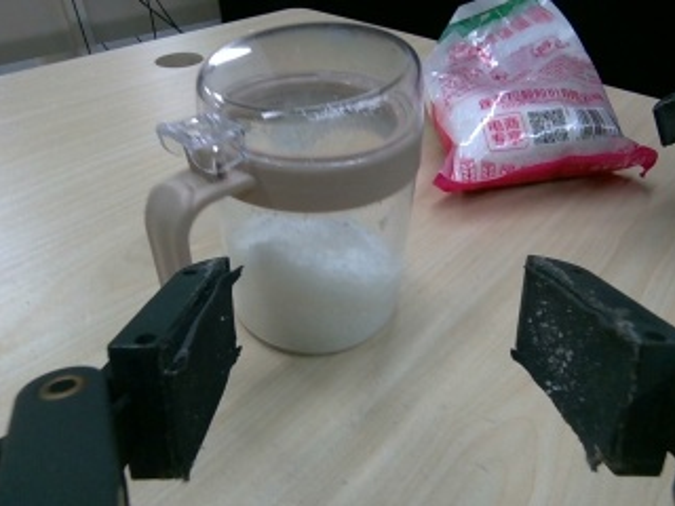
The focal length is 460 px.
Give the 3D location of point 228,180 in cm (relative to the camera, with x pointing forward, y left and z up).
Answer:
(13.5, 3.2, 2.1)

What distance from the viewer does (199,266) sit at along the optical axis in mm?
92

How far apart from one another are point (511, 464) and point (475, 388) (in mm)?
31

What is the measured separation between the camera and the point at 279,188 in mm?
138

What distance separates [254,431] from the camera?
0.551 ft

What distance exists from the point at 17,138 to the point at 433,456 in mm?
360

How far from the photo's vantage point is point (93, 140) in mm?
337

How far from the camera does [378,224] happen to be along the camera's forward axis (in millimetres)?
157

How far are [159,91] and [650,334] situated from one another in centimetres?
43.1

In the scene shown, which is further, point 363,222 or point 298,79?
point 298,79

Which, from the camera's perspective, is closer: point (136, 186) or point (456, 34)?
point (136, 186)

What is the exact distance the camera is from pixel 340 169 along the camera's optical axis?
0.444 feet

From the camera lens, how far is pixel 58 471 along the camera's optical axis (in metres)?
0.050

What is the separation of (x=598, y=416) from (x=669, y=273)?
8.19 inches

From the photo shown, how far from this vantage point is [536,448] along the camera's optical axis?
164 mm

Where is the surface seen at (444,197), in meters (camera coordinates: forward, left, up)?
(0.288, -0.067, 0.035)

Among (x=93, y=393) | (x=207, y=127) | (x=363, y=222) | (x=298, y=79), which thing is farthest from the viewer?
(x=298, y=79)
